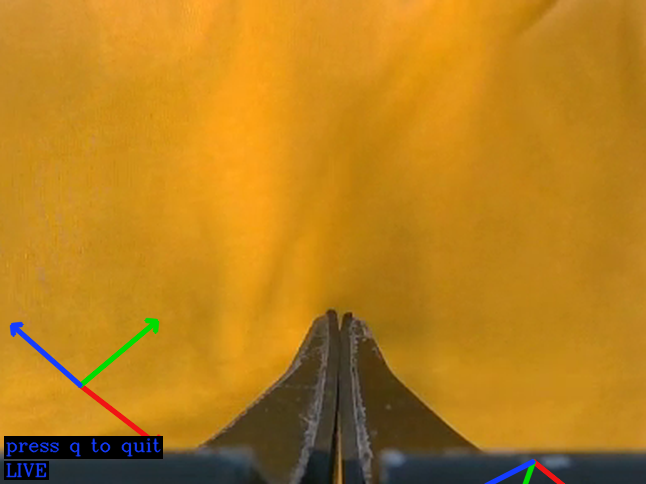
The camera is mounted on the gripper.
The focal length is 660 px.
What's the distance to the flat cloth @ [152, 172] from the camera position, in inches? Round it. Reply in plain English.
In this image, the depth of the flat cloth @ [152, 172] is roughly 6 in.
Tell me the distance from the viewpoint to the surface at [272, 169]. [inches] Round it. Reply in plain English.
The depth of the surface at [272, 169] is 6 in.
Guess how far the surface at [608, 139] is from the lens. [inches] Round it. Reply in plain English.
The camera is separated from the surface at [608, 139] by 6 in.
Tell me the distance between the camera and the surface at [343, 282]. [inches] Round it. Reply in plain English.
Along the camera's viewing axis, the surface at [343, 282] is 6 in out.
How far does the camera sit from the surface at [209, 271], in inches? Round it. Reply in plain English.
The camera is separated from the surface at [209, 271] by 6 in.
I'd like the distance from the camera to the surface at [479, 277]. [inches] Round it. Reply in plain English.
In this image, the depth of the surface at [479, 277] is roughly 6 in.
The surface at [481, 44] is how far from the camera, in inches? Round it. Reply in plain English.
The surface at [481, 44] sits 6 in from the camera.
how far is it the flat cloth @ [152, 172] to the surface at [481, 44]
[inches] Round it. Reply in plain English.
Taking depth into account, the flat cloth @ [152, 172] and the surface at [481, 44] are 3 in apart.
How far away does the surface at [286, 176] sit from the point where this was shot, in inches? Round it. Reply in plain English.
From the viewpoint of this photo, the surface at [286, 176] is 6 in away.
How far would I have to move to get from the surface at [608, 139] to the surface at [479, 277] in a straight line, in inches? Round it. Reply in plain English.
A string stretched from the surface at [608, 139] to the surface at [479, 277] would measure 2 in.
